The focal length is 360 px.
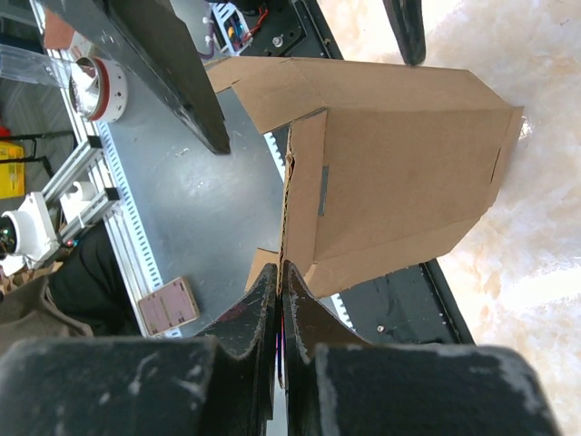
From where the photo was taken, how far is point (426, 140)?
0.225 metres

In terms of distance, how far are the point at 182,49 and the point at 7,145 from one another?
11.709 feet

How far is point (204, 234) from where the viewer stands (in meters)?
0.603

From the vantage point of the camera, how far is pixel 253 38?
1.640 ft

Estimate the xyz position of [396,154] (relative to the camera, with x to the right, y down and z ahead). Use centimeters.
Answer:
(6.4, -4.0, 21.6)

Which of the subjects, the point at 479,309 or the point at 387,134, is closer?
the point at 387,134

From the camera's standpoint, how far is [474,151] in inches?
10.32

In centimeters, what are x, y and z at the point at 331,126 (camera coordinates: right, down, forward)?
(2.1, -4.8, 18.3)

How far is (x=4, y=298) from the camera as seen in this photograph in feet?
3.133

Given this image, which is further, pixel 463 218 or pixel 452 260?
pixel 452 260

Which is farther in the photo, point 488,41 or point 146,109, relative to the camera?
point 146,109

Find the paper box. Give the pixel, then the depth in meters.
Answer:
[399,173], 0.224 meters

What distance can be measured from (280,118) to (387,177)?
0.262 ft

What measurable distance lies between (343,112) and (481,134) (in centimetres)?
13.6

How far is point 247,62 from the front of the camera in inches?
8.22

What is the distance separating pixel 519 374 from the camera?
3.2cm

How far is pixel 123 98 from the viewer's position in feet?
2.219

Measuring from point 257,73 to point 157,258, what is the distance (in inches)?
22.23
